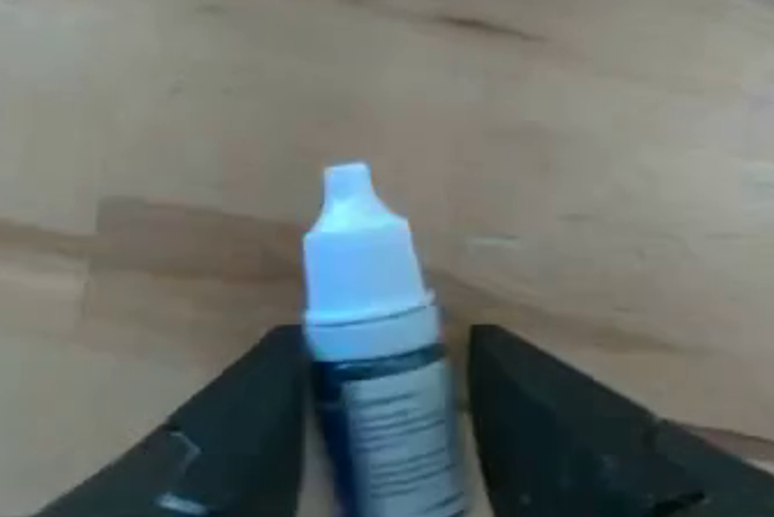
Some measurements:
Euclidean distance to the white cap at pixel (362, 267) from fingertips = 0.9 inches
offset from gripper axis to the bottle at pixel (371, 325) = left: 0.2 inches, up: 0.5 inches
